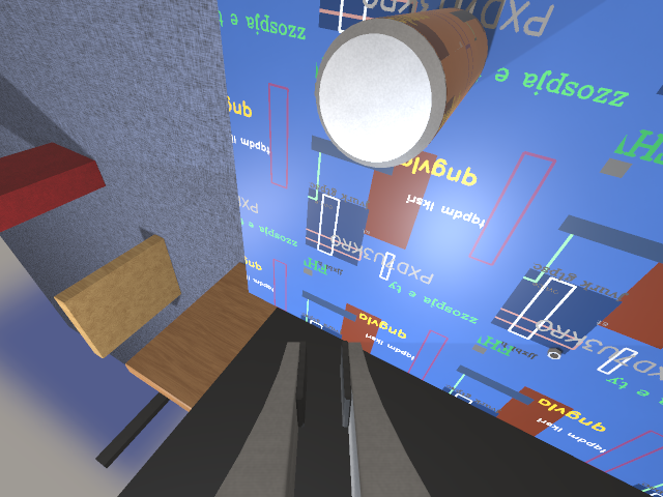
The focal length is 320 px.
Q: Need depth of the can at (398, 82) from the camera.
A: 112mm
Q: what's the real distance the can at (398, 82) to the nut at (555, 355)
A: 315mm
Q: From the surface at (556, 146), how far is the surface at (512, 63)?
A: 62mm
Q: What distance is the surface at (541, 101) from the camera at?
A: 204mm
